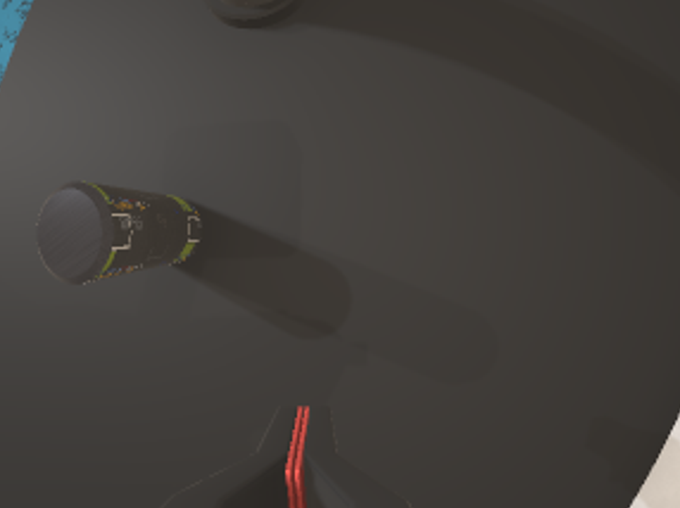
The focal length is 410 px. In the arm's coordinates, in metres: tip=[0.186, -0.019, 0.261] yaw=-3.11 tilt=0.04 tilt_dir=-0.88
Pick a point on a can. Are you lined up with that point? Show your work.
Can: pixel (112, 231)
Where the gripper would land: (335, 304)
Offset right in the picture ≈ -0.101 m
Offset up in the picture ≈ 0.061 m
Picture right, in the arm's axes = (cos(yaw), sin(yaw)) = (cos(-3.11), sin(-3.11)) = (-1.000, -0.032)
Picture up, in the arm's axes = (-sin(yaw), cos(yaw)) = (0.032, -1.000)
Move = offset right × picture right + offset up × picture up = -0.101 × (-1.000, -0.032) + 0.061 × (0.032, -1.000) = (0.103, -0.058) m
New position = tip + move = (0.186, -0.019) + (0.103, -0.058) = (0.289, -0.077) m
Distance to move = √(0.103² + (-0.058)²) = 0.118 m
Lined up (within 0.02 m)? 0.118 ≥ 0.02, so no
